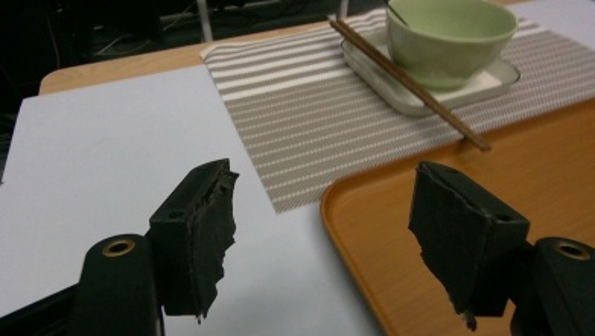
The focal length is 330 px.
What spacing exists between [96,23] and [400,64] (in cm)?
191.0

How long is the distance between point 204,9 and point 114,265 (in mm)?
1696

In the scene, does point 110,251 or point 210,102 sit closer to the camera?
point 110,251

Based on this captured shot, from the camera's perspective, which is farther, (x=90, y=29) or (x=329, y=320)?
(x=90, y=29)

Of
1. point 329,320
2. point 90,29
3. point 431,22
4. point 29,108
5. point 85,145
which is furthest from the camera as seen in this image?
point 90,29

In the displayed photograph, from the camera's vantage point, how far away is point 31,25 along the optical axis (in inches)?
42.19

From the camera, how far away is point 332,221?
0.227 m

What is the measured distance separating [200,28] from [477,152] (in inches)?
74.30

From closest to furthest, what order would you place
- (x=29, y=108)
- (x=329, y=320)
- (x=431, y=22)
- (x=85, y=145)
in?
(x=329, y=320) < (x=85, y=145) < (x=29, y=108) < (x=431, y=22)

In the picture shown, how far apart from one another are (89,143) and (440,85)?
13.14 inches

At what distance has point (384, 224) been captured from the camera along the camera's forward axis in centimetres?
22.7

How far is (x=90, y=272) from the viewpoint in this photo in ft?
0.196

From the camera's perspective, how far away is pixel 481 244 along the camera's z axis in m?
0.072

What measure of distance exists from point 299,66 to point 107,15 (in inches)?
64.97

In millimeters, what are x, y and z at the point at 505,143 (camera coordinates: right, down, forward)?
(179, -21, 286)

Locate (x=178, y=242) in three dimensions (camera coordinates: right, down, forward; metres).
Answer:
(-0.025, 0.016, 0.068)

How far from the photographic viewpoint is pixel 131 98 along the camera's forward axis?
0.335 meters

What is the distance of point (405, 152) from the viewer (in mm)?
282

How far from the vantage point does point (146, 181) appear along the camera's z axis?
0.257 m

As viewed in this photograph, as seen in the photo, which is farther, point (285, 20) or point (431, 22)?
point (285, 20)

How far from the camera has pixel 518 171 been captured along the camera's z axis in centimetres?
26.4

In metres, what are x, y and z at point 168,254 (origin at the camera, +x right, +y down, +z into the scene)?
(-0.028, 0.018, 0.069)

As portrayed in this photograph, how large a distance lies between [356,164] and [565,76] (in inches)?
11.30
